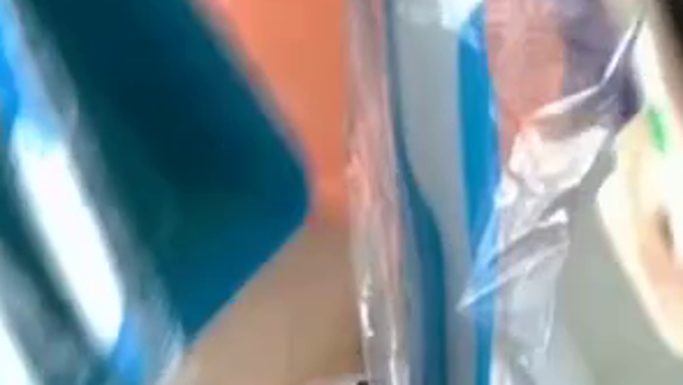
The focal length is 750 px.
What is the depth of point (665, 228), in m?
0.556
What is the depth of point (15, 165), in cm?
18.4
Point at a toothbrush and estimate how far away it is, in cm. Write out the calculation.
Position in the image: (70, 228)
Edge pixels: (2, 128), (54, 107)
Size in pixels = √((54 - 2)² + (128 - 107)²) = 56 px
True size ≈ 1.3 cm
Distance from the camera = focal length × true size / size in pixels = 750 × 1.3 / 56 = 17.4 cm
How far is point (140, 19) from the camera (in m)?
0.221
